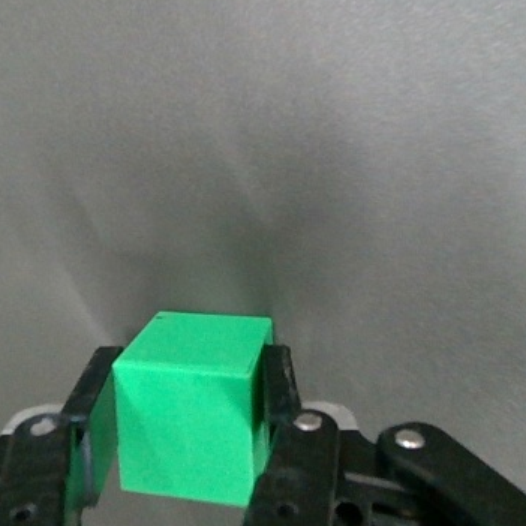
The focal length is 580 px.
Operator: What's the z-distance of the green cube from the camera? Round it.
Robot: 14 centimeters
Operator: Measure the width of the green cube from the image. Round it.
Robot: 3 centimeters
